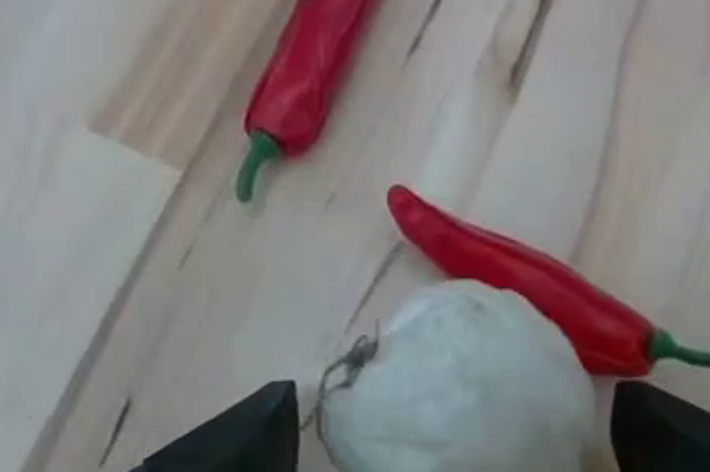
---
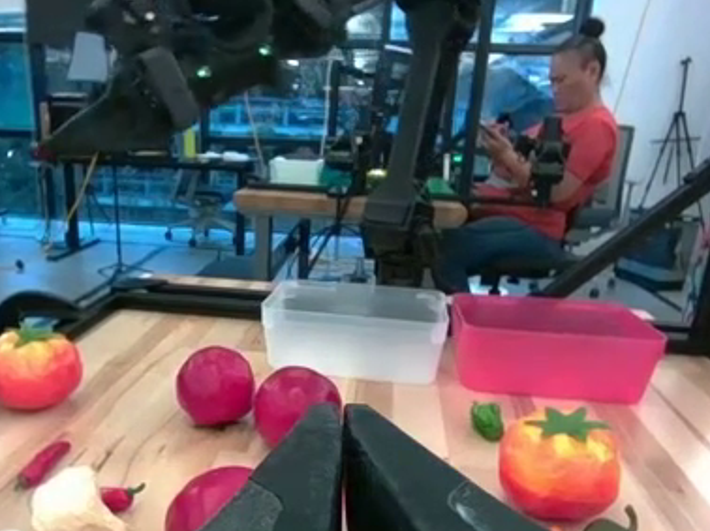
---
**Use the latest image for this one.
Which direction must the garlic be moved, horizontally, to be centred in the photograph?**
right

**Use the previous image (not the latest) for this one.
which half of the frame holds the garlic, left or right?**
right

